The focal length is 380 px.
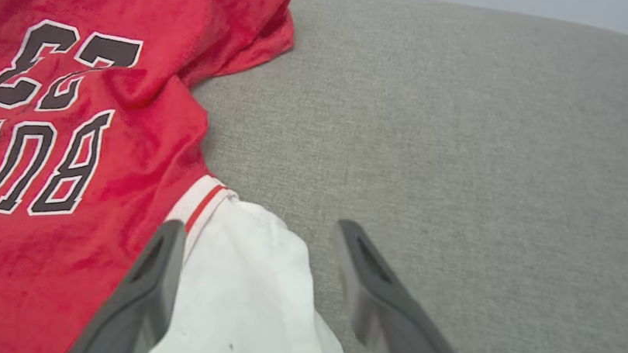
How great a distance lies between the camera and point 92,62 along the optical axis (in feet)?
0.82

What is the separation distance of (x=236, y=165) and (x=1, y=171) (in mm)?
139

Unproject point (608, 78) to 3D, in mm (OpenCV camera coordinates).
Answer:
(227, -75, 330)

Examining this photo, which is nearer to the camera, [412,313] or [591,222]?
[412,313]

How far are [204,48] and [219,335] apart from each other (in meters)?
0.18

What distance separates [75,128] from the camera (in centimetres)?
21.3

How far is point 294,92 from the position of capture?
26.5 cm

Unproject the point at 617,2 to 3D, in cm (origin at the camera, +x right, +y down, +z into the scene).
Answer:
(38.6, -22.1, 54.7)

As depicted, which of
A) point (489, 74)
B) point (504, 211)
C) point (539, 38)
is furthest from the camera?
point (539, 38)

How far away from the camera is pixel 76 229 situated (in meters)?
0.18

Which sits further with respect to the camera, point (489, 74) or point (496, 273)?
point (489, 74)

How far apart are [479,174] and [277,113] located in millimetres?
129

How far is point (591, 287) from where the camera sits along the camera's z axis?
211mm

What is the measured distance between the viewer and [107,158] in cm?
20.4

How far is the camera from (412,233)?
21.3 cm

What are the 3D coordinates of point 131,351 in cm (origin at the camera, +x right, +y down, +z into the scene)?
(-3.4, 3.3, 6.4)

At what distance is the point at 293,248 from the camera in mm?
175

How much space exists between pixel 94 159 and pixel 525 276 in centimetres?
24.4

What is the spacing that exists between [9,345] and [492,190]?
0.27 meters

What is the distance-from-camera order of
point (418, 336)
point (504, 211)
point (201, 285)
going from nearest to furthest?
1. point (418, 336)
2. point (201, 285)
3. point (504, 211)

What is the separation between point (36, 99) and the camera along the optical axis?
0.23m

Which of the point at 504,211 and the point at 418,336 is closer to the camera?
the point at 418,336

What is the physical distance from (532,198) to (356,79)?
13.4 centimetres
